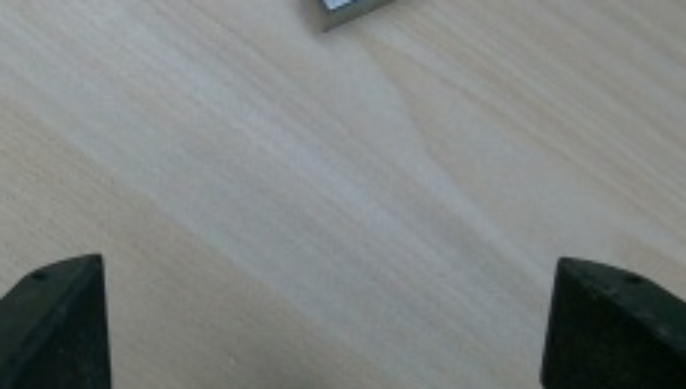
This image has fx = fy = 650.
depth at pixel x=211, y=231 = 6.0 in
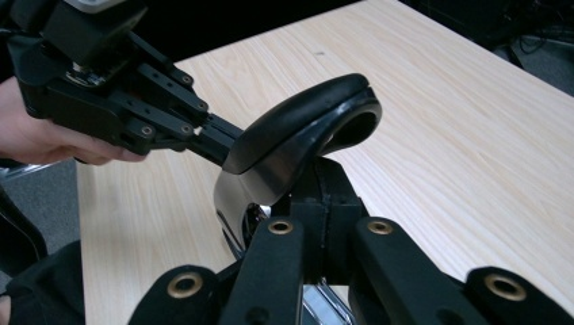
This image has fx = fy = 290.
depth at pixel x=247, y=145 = 3.7 in
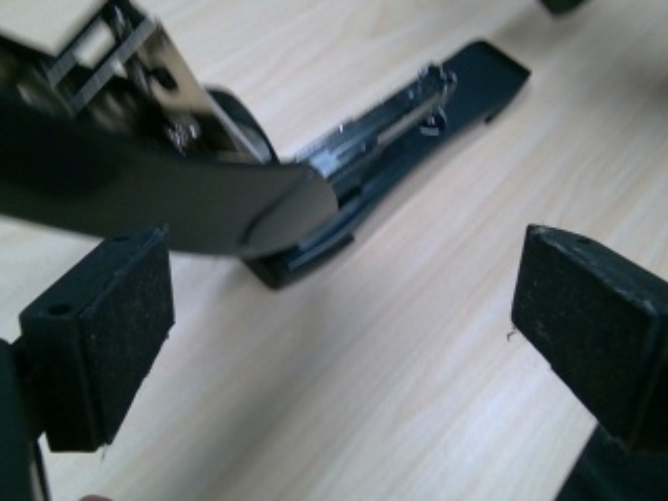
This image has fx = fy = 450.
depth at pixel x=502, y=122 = 11.8 in
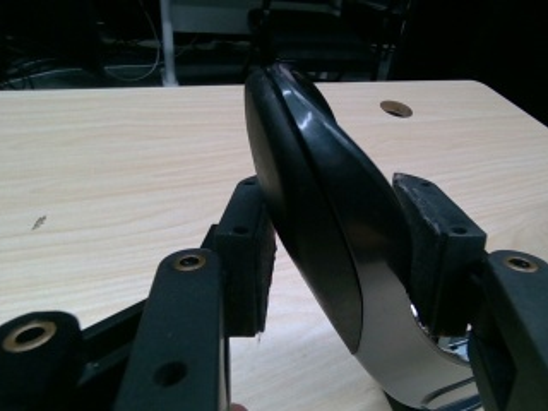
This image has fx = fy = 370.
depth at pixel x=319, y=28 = 51.4 in
